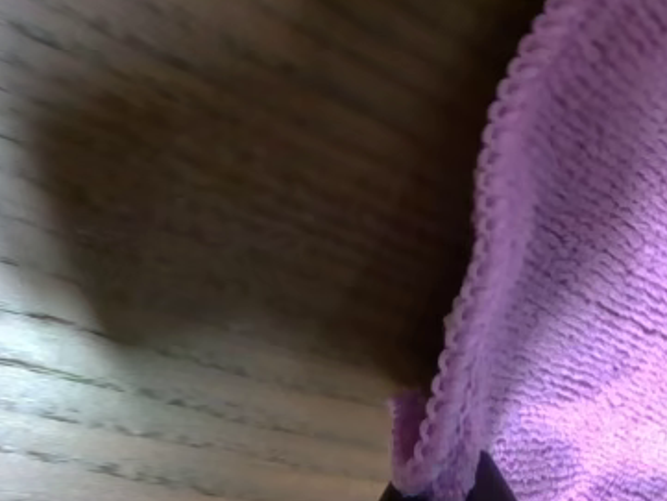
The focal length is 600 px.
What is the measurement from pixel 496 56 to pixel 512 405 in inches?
2.27

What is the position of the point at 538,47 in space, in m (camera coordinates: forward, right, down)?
(0.074, 0.026, -0.026)

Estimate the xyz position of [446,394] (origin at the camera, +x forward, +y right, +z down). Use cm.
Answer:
(8.7, 1.7, 2.1)

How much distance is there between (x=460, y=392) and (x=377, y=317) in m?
0.017

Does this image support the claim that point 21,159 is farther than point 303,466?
No

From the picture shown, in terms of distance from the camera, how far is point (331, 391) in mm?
100

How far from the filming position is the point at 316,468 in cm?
10.8

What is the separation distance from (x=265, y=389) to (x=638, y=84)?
72 mm

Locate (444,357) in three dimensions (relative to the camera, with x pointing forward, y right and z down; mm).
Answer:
(88, 17, 16)

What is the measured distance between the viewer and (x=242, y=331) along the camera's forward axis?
9.0 cm

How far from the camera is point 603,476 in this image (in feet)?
0.371

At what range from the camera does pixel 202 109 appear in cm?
7.3

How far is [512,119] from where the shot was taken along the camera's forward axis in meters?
0.077

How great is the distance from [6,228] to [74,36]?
0.024m

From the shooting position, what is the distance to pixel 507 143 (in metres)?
0.078

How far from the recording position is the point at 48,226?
77mm

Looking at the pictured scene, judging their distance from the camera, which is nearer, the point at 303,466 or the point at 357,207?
the point at 357,207

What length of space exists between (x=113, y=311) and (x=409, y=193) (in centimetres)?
4.2

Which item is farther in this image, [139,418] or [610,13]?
[139,418]

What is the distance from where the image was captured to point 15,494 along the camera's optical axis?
95 mm
